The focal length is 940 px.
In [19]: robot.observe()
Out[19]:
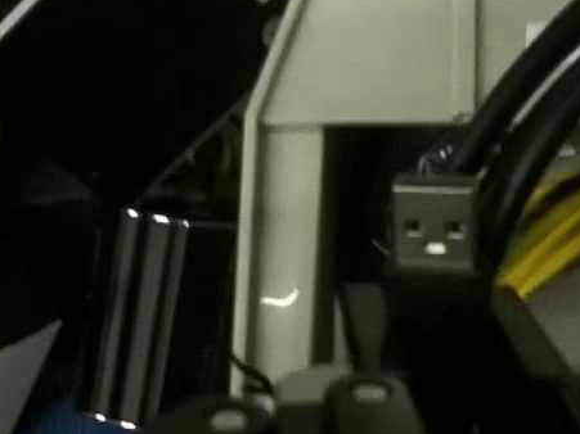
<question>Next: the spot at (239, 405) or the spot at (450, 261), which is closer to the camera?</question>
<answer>spot at (239, 405)</answer>
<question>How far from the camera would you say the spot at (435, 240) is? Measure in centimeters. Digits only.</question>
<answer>15.1</answer>
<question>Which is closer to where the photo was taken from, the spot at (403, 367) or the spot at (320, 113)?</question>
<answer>spot at (403, 367)</answer>
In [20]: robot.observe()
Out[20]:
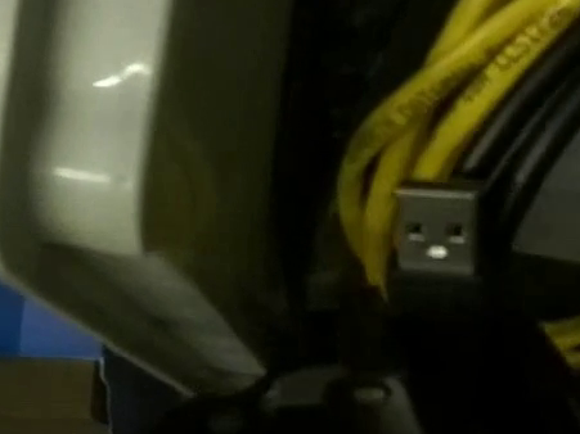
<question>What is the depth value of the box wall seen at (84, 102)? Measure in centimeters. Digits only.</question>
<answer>11.7</answer>
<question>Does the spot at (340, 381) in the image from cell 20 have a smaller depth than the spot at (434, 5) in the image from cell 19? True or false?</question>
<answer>true</answer>
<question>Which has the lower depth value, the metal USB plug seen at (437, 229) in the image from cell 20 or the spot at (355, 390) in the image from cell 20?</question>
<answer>spot at (355, 390) in the image from cell 20</answer>
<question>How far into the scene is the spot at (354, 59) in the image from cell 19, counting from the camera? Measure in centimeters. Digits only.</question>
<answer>22.6</answer>
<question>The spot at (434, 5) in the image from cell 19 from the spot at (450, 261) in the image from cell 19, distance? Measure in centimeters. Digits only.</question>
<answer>9.9</answer>
